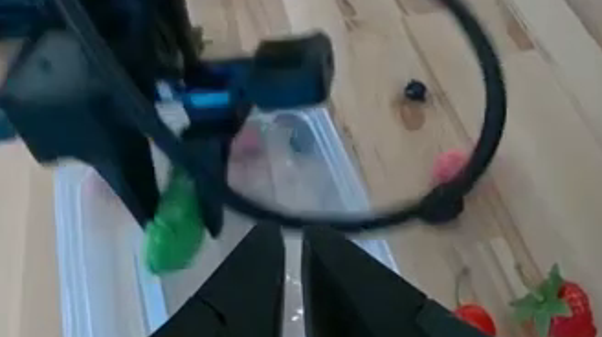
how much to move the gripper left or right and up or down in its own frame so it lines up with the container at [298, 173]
2.5 centimeters right, 10.5 centimeters down
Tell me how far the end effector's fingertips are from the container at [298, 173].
31.7 centimeters
